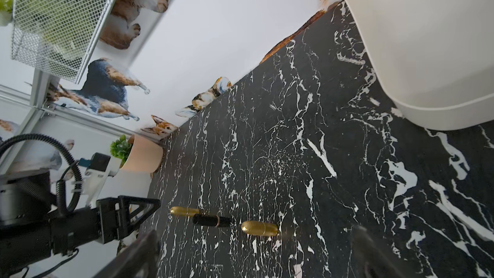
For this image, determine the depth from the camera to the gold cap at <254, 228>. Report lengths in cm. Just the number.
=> 30.6
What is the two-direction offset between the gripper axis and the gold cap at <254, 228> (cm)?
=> left 0.5, down 18.2
